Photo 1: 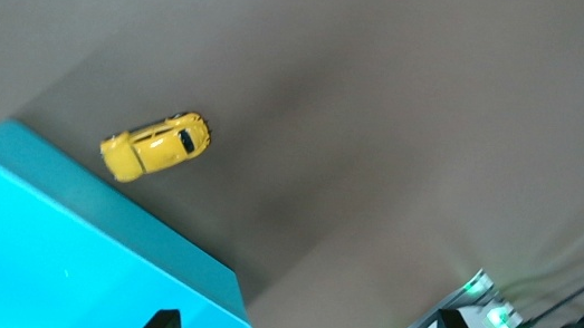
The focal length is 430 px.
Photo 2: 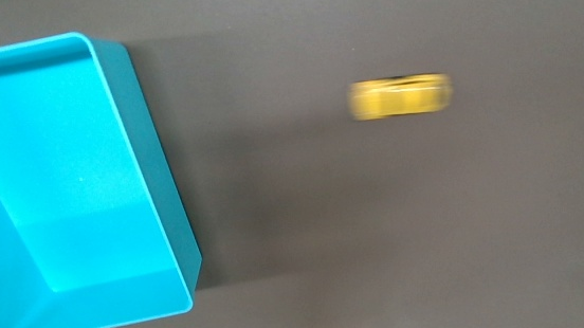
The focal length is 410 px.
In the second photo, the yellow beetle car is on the right.
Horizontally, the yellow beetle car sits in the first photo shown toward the left.
